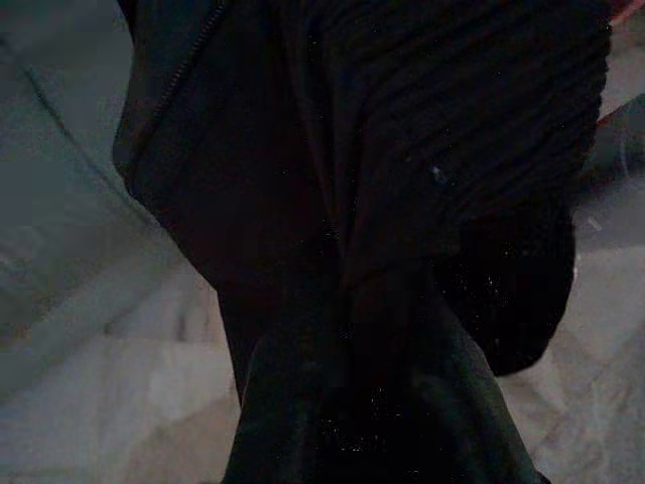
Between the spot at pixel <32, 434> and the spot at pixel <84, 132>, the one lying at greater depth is the spot at pixel <32, 434>.
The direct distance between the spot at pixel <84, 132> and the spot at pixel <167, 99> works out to 43.2 cm.
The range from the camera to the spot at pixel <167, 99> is 8.3 cm.
